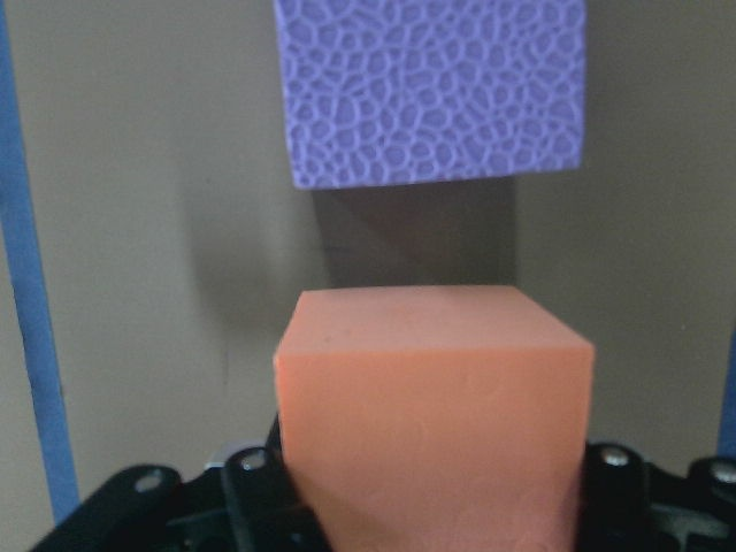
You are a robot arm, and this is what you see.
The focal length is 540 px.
the surface at (143, 47) observed depth	15.7 centimetres
direct distance the surface at (143, 47)–the surface at (79, 453)	13.5 centimetres
the surface at (419, 461) depth from viewpoint	10.9 centimetres
the surface at (79, 453) camera distance	18.4 centimetres
estimated 3D distance, the surface at (223, 512) to the surface at (112, 191)	11.0 centimetres
